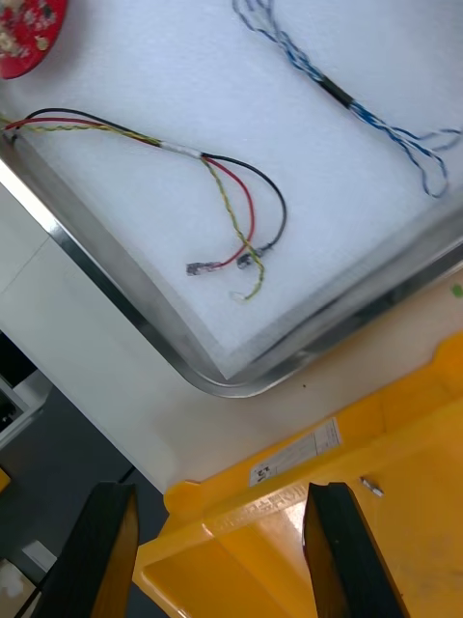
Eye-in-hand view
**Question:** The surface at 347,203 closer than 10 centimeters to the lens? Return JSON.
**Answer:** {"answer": false}

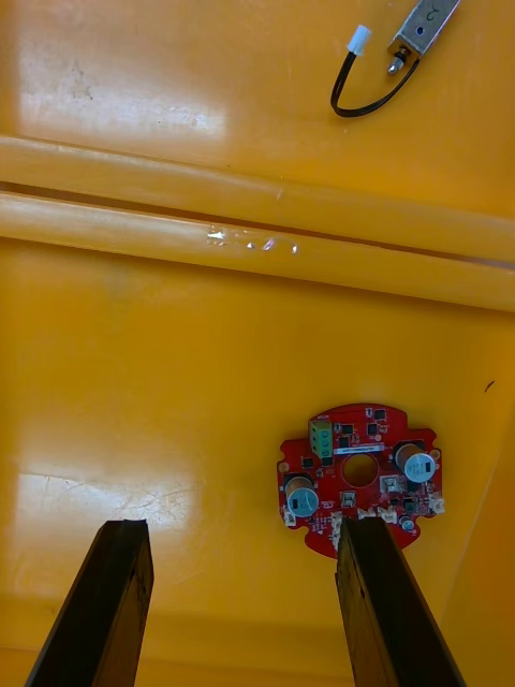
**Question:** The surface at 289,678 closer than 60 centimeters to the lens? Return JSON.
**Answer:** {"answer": true}

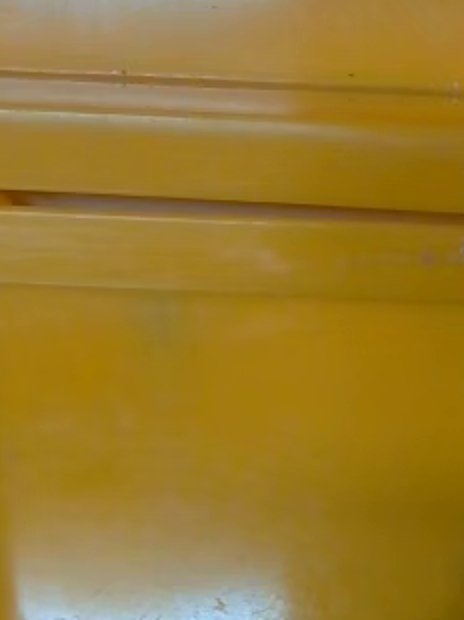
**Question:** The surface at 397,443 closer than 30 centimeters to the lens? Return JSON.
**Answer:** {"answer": true}

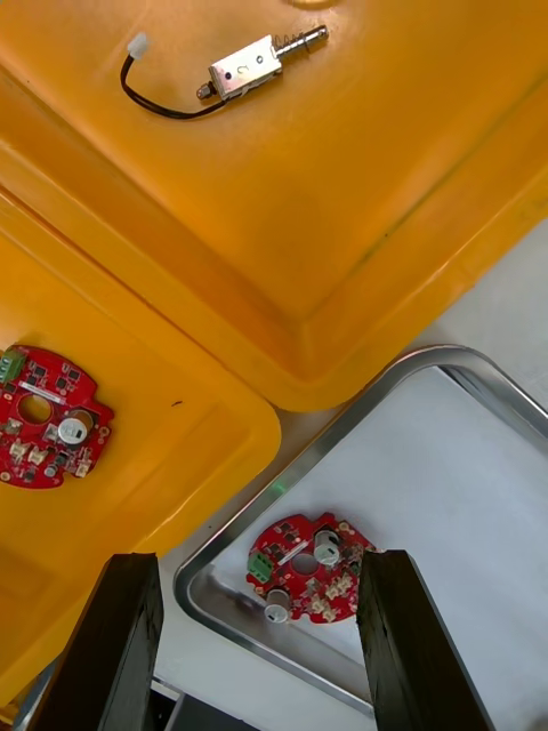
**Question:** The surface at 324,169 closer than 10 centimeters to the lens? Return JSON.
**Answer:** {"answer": false}

